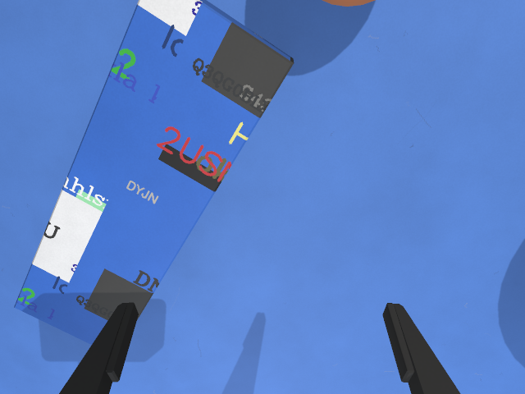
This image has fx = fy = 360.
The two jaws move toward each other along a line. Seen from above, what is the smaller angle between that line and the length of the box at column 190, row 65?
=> 59°.
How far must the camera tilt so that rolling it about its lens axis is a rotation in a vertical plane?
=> 67°.
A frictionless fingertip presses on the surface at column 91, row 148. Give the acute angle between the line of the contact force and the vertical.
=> 0°.
